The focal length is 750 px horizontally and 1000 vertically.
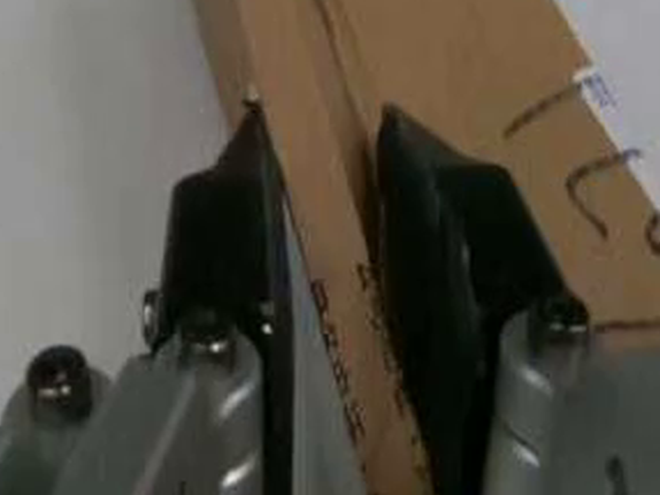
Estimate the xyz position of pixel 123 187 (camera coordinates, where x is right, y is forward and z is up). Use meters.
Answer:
(-0.045, 0.159, 0.010)

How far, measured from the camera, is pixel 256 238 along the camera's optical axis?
0.096 m

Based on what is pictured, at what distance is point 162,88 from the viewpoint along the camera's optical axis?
0.170 meters

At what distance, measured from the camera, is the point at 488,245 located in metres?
0.098

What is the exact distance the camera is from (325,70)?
12.4 centimetres

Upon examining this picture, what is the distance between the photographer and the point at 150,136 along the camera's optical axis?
16.5 centimetres

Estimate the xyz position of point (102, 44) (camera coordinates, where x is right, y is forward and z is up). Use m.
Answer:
(-0.055, 0.173, 0.037)

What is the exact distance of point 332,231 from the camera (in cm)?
11.2

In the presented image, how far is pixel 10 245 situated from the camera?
0.150m

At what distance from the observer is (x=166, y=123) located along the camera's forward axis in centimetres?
16.7

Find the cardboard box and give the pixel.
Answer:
(442, 37)
